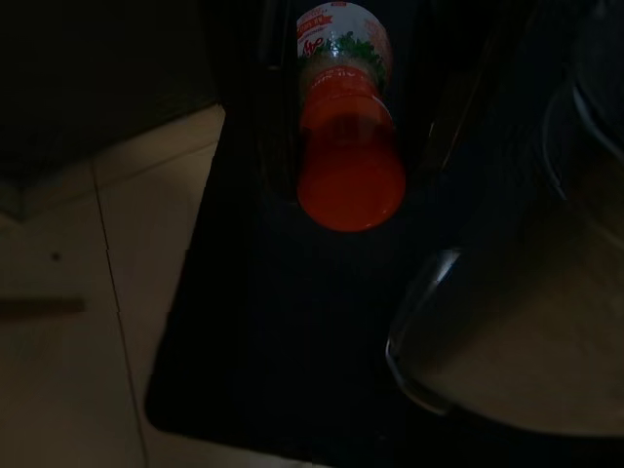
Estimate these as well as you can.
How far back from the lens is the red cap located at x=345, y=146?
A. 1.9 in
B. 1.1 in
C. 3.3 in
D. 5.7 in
C
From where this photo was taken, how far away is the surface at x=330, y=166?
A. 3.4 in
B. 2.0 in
A
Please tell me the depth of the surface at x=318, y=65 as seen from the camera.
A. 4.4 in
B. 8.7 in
A
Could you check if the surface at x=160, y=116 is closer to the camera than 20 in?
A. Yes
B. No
B
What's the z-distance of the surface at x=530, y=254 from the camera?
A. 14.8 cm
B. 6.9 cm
A
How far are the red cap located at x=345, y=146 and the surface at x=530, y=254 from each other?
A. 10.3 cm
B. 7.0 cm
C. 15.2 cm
A
